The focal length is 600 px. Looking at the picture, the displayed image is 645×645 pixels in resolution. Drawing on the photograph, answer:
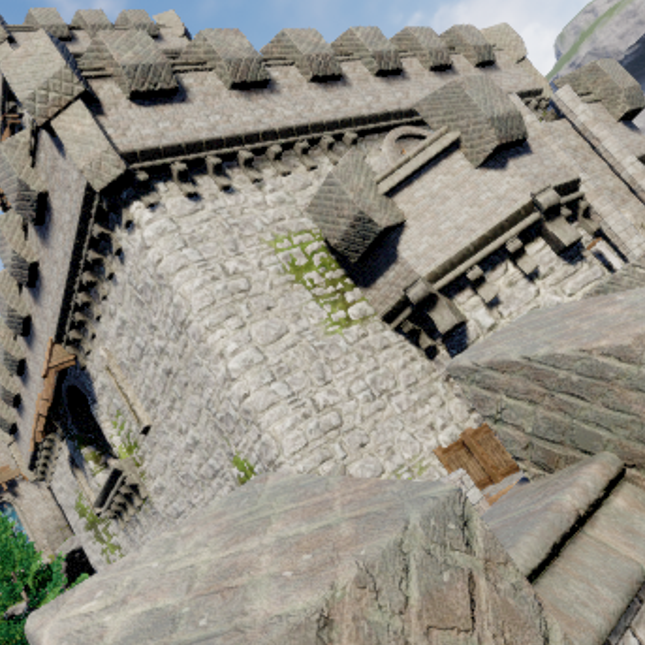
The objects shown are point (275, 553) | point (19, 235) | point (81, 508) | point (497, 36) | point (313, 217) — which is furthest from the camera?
point (497, 36)

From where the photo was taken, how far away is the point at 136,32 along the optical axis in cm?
1504

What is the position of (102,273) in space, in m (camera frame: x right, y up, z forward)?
(-5.76, 1.28, 15.51)

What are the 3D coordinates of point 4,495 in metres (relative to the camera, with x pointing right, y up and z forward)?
(-20.74, -11.25, 38.24)

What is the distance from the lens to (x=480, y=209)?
1365 cm

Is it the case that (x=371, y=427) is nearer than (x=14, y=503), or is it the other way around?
(x=371, y=427)

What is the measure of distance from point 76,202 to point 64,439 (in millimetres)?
12248

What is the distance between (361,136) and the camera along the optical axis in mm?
18640

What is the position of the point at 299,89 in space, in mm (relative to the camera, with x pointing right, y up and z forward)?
(-700, 6872, 17864)

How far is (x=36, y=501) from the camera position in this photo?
38734 millimetres

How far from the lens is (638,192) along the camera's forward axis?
54.2 ft

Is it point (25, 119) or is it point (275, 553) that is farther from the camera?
point (25, 119)

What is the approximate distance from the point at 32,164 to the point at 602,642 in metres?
16.3

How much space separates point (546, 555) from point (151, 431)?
48.9 ft

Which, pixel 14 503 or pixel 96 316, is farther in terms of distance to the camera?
pixel 14 503

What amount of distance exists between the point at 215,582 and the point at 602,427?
254 centimetres

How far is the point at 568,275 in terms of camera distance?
44.5 ft

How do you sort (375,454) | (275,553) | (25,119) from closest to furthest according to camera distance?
(275,553) < (375,454) < (25,119)

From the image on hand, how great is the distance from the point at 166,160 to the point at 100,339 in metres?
5.92

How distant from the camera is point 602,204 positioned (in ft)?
47.6

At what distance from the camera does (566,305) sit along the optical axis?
4.84m

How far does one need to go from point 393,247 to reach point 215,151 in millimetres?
5072

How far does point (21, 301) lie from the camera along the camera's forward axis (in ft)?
64.9
